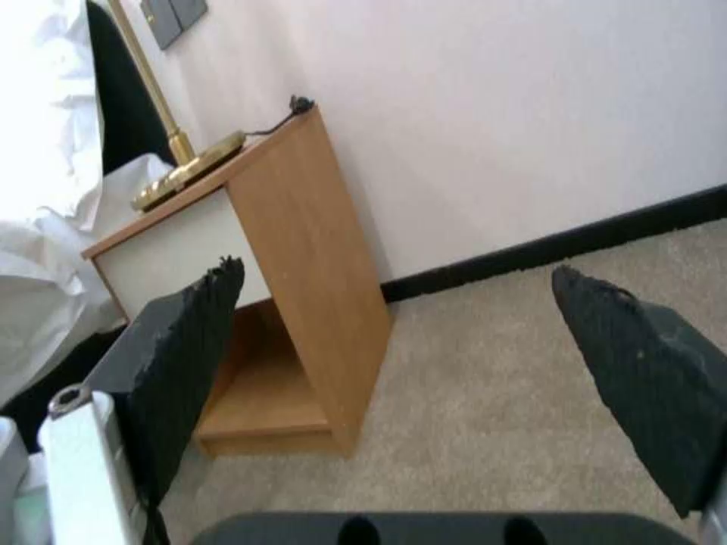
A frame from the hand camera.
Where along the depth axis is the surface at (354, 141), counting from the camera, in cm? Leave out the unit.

87.7

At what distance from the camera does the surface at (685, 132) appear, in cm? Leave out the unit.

66.3

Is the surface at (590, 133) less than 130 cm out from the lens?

yes

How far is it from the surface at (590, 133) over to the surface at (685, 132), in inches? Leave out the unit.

5.9

